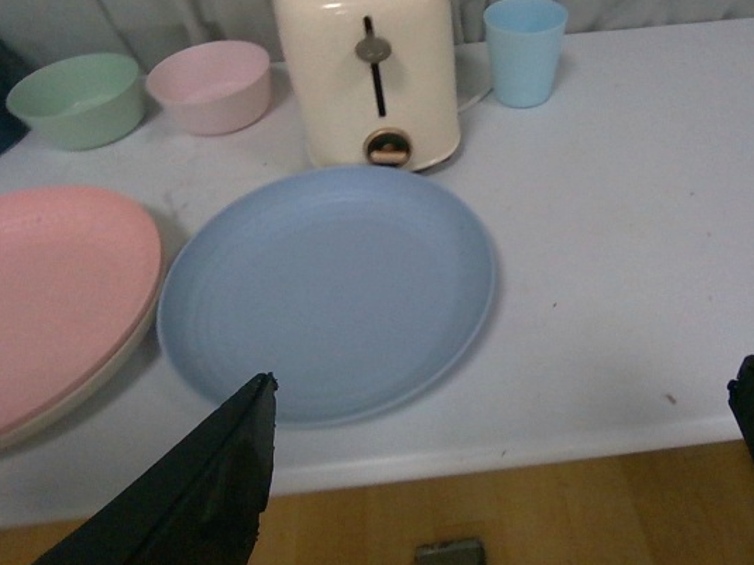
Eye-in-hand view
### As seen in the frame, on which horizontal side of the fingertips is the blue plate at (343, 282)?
left

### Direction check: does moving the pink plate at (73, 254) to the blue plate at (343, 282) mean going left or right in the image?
right

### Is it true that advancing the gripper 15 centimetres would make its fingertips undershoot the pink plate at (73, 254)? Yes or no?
yes

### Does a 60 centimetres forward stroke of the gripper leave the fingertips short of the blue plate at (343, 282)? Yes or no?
no

